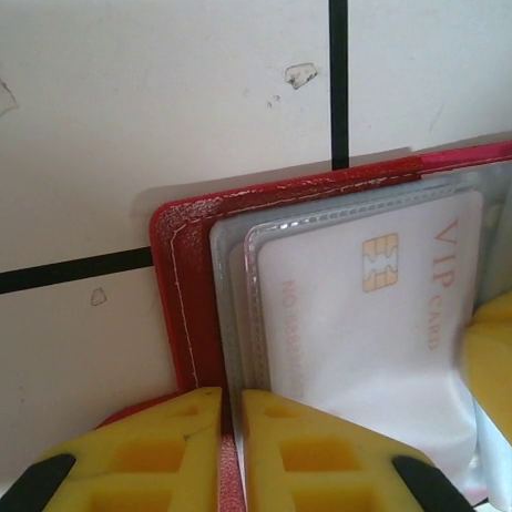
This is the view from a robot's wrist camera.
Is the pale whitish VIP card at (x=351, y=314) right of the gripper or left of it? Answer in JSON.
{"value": "right"}
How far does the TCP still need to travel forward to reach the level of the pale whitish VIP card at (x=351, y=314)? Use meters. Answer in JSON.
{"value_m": 0.007}
